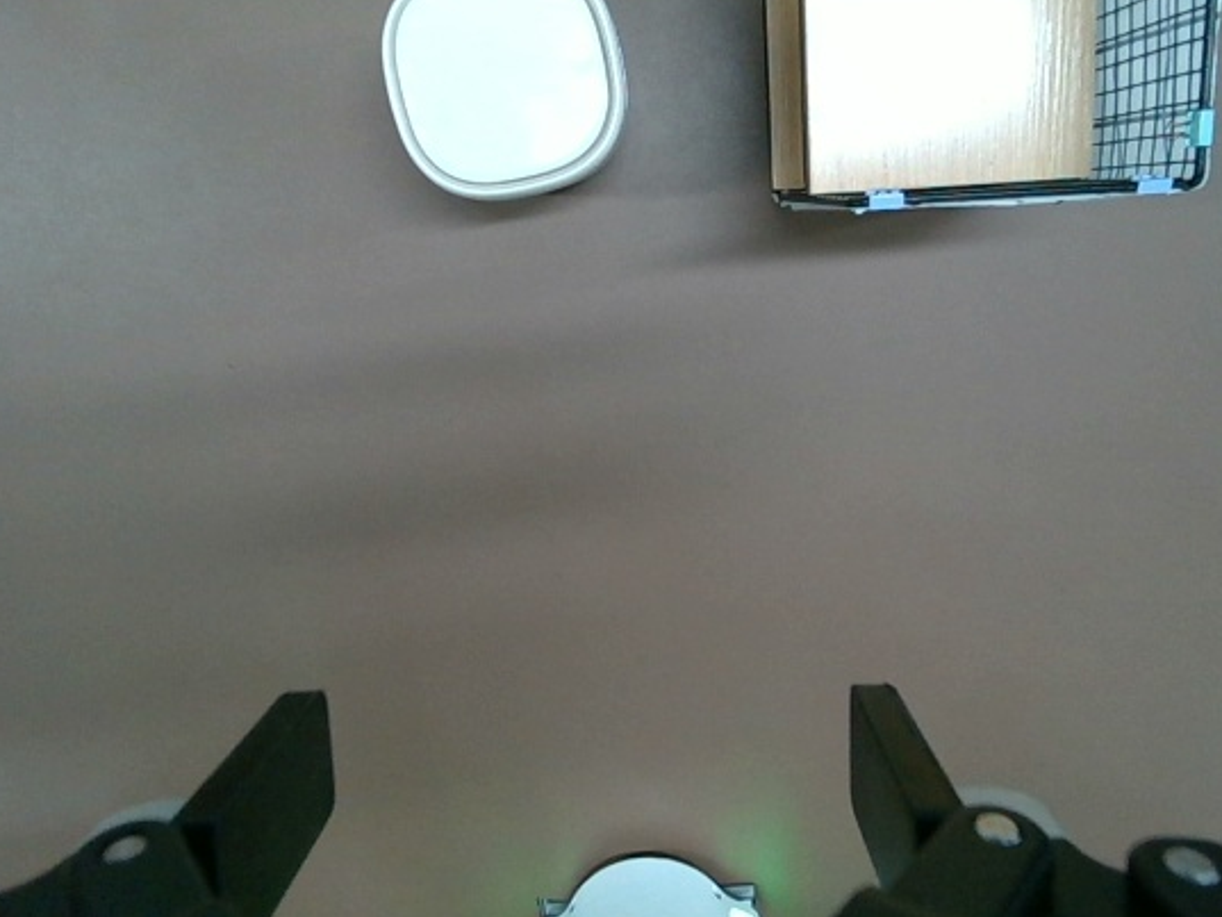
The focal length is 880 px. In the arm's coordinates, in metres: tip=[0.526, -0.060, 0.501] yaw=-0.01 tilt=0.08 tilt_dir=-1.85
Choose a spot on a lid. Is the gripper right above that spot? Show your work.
Lid: at (499, 44)
Going straight down, the gripper lands at: (658, 307)
Gap right in the image ≈ -0.082 m
Gap up in the image ≈ 0.167 m
Image right, in the arm's axes = (cos(yaw), sin(yaw)) = (cos(-0.01), sin(-0.01)) = (1.000, -0.010)
Image up, in the arm's axes = (-sin(yaw), cos(yaw)) = (0.010, 1.000)
Move = gap right × image right + gap up × image up = -0.082 × (1.000, -0.010) + 0.167 × (0.010, 1.000) = (-0.080, 0.168) m
Goal = tip + move = (0.526, -0.060) + (-0.080, 0.168) = (0.446, 0.108) m
Length of the move = √((-0.080)² + 0.168²) = 0.186 m
Lined up (within 0.02 m)? 0.186 ≥ 0.02, so no
